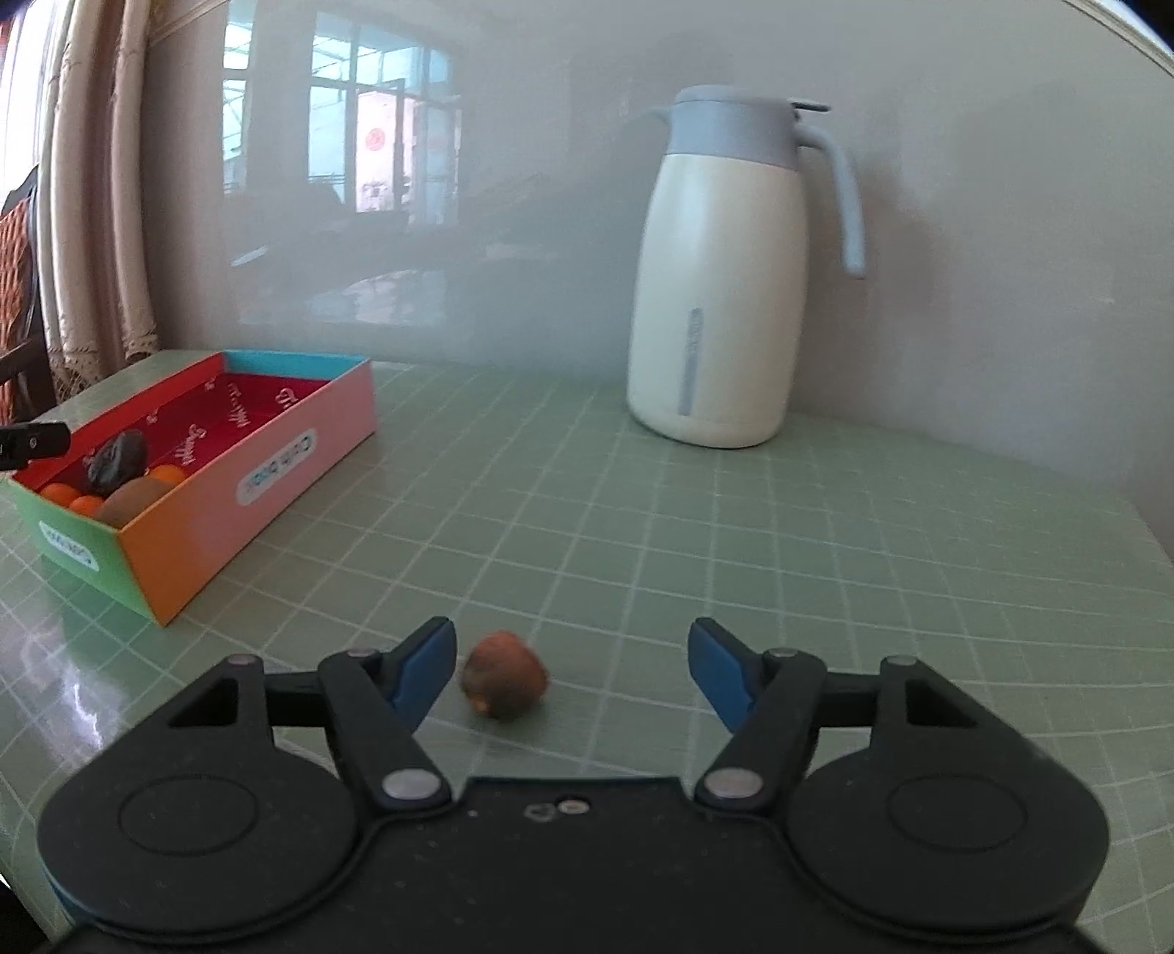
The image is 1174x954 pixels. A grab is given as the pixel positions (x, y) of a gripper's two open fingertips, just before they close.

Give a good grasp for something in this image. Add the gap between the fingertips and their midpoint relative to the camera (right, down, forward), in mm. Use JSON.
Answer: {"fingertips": [[460, 666], [551, 735]], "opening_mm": 49, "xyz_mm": [-28, 75, 197]}

